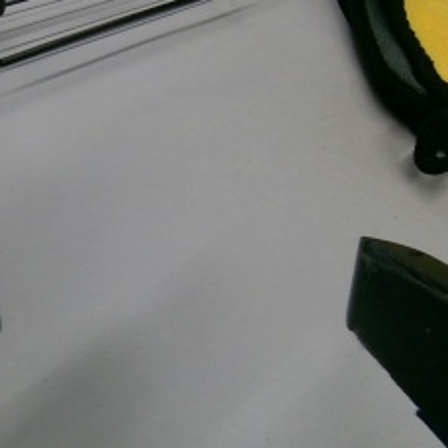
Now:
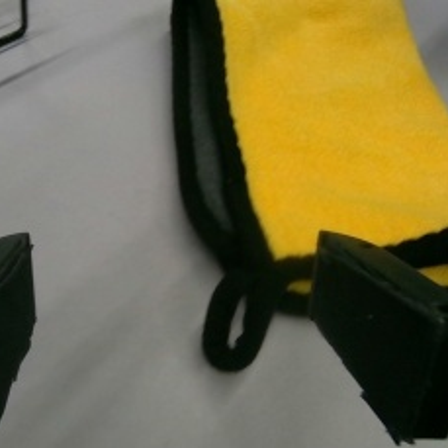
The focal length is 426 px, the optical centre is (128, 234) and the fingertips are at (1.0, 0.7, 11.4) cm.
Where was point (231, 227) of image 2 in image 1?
[426, 92]
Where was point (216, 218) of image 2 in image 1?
[412, 87]
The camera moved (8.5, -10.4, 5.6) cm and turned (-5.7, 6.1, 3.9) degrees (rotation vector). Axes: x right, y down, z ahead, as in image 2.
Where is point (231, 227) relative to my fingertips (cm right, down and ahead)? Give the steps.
In image 1: (426, 92)
Lens distortion: small
With the camera's turn undone = (426, 92) rotated by (5.7, -6.1, -3.9) degrees = (362, 36)
Shift in y = 36 - 227 = -191 px
Pixels from centre = 36 - 234 = -198 px
Depth = (focal length × move down - pixels from centre × move ahead) / shift = (426 × (-10.4) - (-198) × 5.6) / (-191) = (-4430.4 - (-1108.8)) / (-191) = -3321.6 / (-191) = 17.4 cm
Right of the camera = (x - centre x) × depth / focal length = (231 - 128) × 17.4 / 426 = 4.2 cm
Down from the camera = (y - centre y) × depth / focal length = (227 - 234) × 17.4 / 426 = -0.3 cm
Offset = (right, down, depth) - fingertips = (4.2, -0.3, 17.4) - (1.0, 0.7, 11.4) = (3.2, -1.0, 6.0) cm
Between the fingers? no
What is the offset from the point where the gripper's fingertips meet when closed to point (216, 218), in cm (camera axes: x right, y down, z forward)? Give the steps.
In image 1: (412, 87)
Lens distortion: small
With the camera's turn undone = (412, 87) rotated by (5.7, -6.1, -3.9) degrees = (349, 31)
Shift in y = 31 - 218 = -187 px
Pixels from centre = 31 - 234 = -203 px
Depth = (focal length × move down - pixels from centre × move ahead) / shift = (426 × (-10.4) - (-203) × 5.6) / (-187) = (-4430.4 - (-1136.8)) / (-187) = -3293.6 / (-187) = 17.6 cm
Right of the camera = (x - centre x) × depth / focal length = (216 - 128) × 17.6 / 426 = 3.6 cm
Down from the camera = (y - centre y) × depth / focal length = (218 - 234) × 17.6 / 426 = -0.7 cm
Offset = (right, down, depth) - fingertips = (3.6, -0.7, 17.6) - (1.0, 0.7, 11.4) = (2.6, -1.4, 6.2) cm
Between the fingers? no
